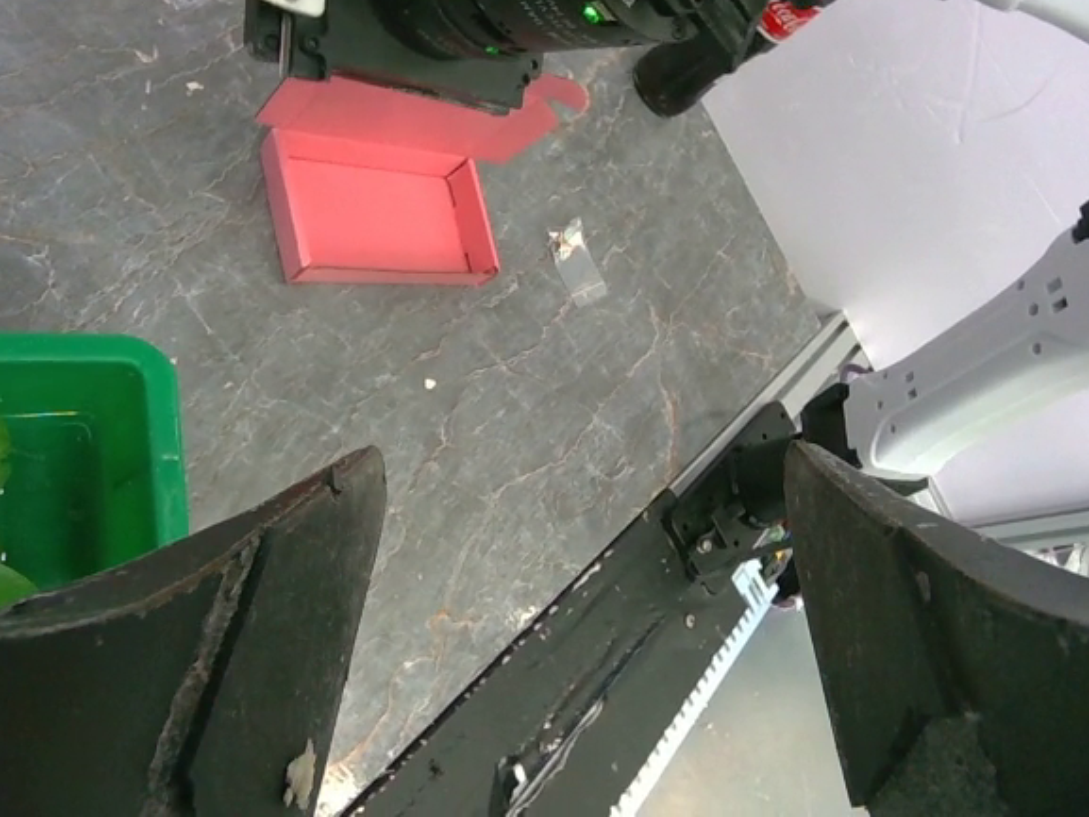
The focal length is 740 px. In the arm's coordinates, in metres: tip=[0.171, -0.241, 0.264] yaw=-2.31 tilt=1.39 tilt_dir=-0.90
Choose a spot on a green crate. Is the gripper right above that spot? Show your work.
Green crate: pixel (93, 497)
Going straight down, the gripper lands at: (214, 607)
Gap right in the picture ≈ -0.058 m
Gap up in the picture ≈ 0.038 m
Picture right, in the arm's axes = (cos(yaw), sin(yaw)) = (cos(-2.31), sin(-2.31)) = (-0.674, -0.739)
Picture up, in the arm's axes = (-sin(yaw), cos(yaw)) = (0.739, -0.674)
Move = gap right × picture right + gap up × picture up = -0.058 × (-0.674, -0.739) + 0.038 × (0.739, -0.674) = (0.067, 0.017) m
Goal = tip + move = (0.171, -0.241) + (0.067, 0.017) = (0.238, -0.224) m
Length of the move = √(0.067² + 0.017²) = 0.069 m
Lined up (within 0.02 m)? 0.069 ≥ 0.02, so no
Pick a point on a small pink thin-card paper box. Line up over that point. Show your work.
Small pink thin-card paper box: pixel (368, 166)
Going straight down, the gripper lands at: (214, 607)
Gap right in the picture ≈ 0.030 m
Gap up in the picture ≈ 0.259 m
Picture right, in the arm's axes = (cos(yaw), sin(yaw)) = (cos(-2.31), sin(-2.31)) = (-0.674, -0.739)
Picture up, in the arm's axes = (-sin(yaw), cos(yaw)) = (0.739, -0.674)
Move = gap right × picture right + gap up × picture up = 0.030 × (-0.674, -0.739) + 0.259 × (0.739, -0.674) = (0.171, -0.197) m
Goal = tip + move = (0.171, -0.241) + (0.171, -0.197) = (0.342, -0.438) m
Length of the move = √(0.171² + (-0.197)²) = 0.261 m
Already lined up (within 0.02 m)? 0.261 ≥ 0.02, so no
